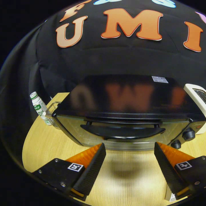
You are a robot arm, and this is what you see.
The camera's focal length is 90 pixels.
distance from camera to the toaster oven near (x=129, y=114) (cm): 13
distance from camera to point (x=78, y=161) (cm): 9
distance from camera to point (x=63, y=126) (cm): 18
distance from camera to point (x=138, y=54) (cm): 43
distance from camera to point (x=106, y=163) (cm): 23
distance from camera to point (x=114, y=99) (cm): 17
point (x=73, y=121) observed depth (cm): 16
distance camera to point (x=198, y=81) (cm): 39
